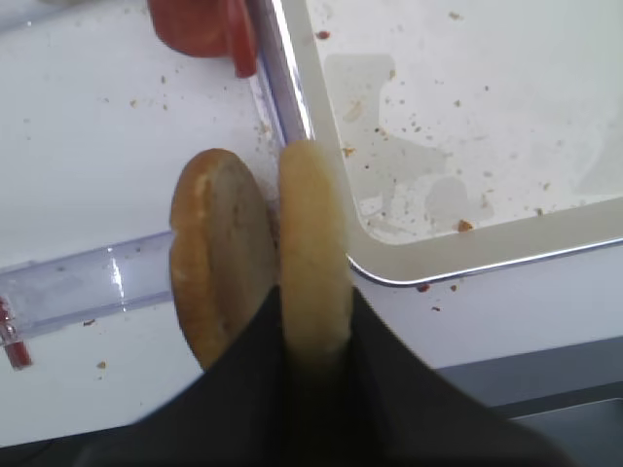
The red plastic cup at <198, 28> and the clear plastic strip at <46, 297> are 162 mm apart.
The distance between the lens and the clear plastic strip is 246 mm.
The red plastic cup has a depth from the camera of 177 mm.
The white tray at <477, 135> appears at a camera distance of 208 mm.
